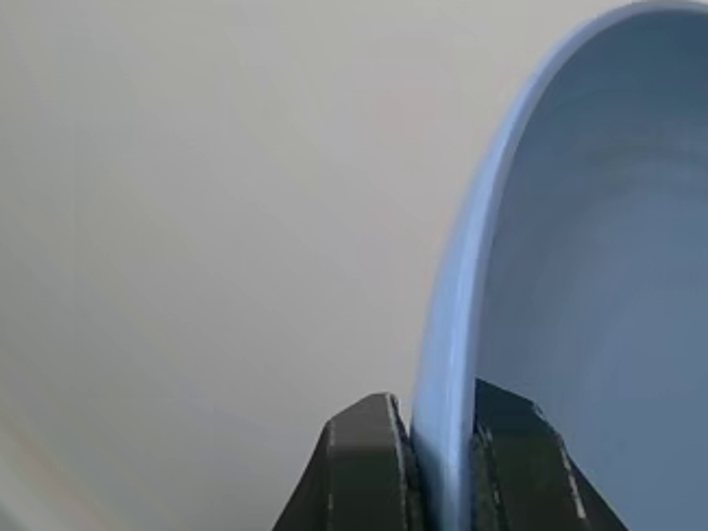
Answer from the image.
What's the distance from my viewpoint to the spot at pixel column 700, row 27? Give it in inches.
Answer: The spot at pixel column 700, row 27 sits about 5.8 inches away.
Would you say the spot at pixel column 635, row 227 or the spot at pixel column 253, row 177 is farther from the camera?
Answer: I think the spot at pixel column 253, row 177.
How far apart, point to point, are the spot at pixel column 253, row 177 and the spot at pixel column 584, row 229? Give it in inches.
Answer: About 27.5 inches apart.
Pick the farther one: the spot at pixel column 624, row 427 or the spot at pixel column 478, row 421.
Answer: the spot at pixel column 624, row 427
